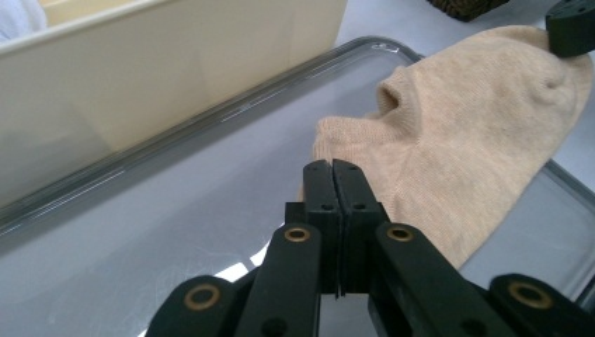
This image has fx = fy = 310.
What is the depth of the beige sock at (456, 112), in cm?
14.2
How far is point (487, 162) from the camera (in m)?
0.131
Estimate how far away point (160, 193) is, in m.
0.157
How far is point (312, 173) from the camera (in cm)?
9.9
